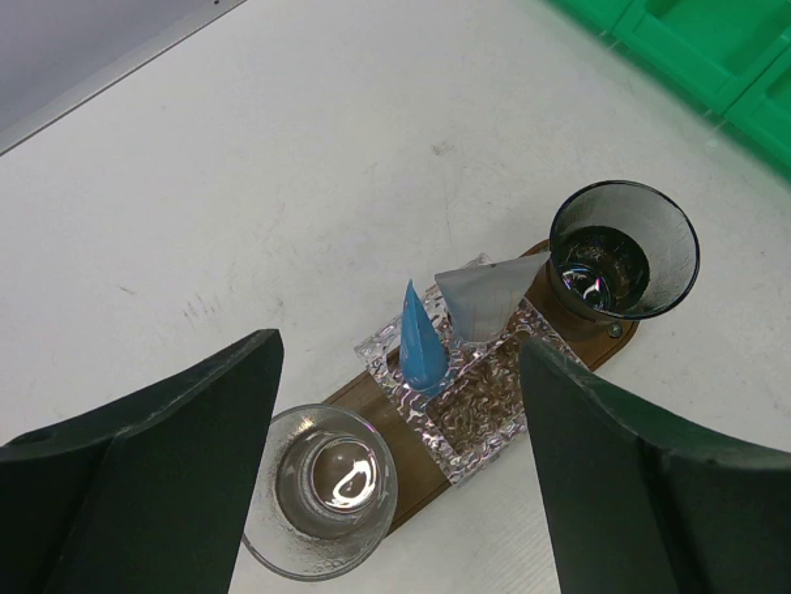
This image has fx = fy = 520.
Is the tray at 422,482 left or right of the gripper, and by how much? Tell me briefly. Approximately 0.4 inches to the right.
Along the approach vector, what's the offset from the TCP to the tray at 422,482? Tell me briefly. It's 1.5 inches.
